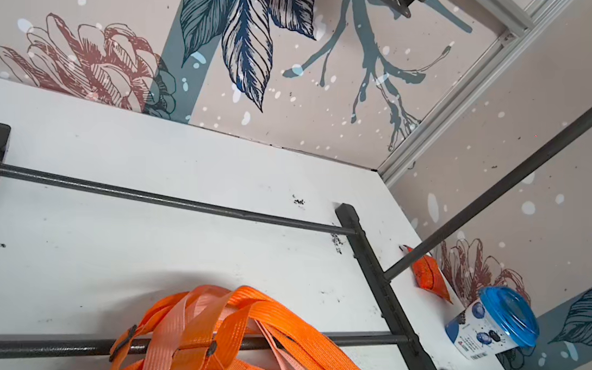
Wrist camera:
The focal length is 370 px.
Pixel 458,190 farther than pixel 98,282 by? Use mm. Number only. -> 520
Determine whether pixel 38,68 or pixel 49,314 is closer to the camera. -> pixel 49,314
Give me the range from the camera to pixel 136,214. Use mm. Number only. -> 449
Along the camera's depth axis, how much farther is pixel 443,143 than pixel 337,245? Use mm. Number only. -> 261
